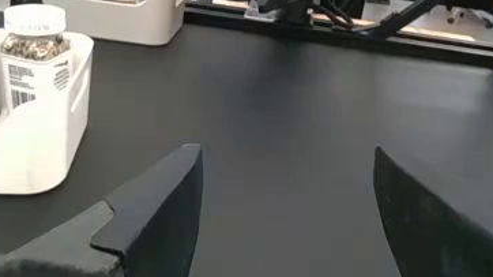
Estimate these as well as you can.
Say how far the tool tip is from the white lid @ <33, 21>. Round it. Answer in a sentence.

The white lid @ <33, 21> is 29 cm away.

